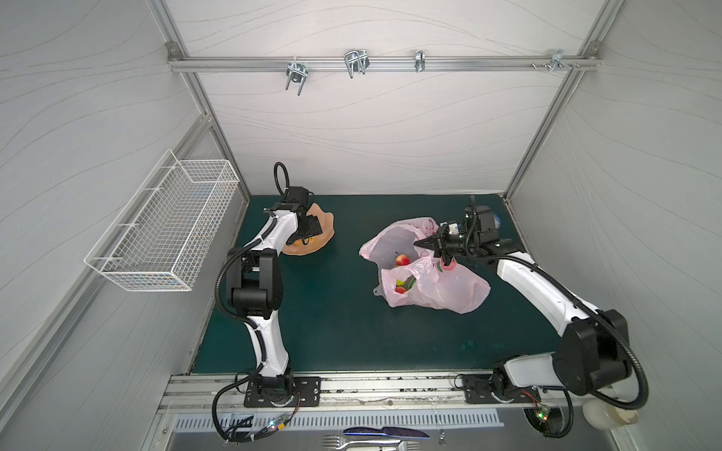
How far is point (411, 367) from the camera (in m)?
0.801
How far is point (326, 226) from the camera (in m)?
1.094
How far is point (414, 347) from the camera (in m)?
0.837
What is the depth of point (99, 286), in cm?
54.3
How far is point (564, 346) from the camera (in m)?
0.452
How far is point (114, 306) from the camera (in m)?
0.619
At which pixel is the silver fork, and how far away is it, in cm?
(329, 443), 68.2 cm
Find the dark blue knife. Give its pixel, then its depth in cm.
(386, 432), 69.6 cm
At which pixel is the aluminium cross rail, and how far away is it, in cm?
(177, 64), 79.5 cm
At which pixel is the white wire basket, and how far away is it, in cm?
(164, 237), 70.1 cm
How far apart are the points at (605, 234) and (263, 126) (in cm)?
114.7
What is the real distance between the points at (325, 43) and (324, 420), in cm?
103.9
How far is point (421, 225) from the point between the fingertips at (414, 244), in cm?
9.1
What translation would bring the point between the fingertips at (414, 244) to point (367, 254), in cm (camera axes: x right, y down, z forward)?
-13.8, 3.8, 7.3
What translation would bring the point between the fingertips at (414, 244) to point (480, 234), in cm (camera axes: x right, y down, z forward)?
13.2, -3.7, -15.4
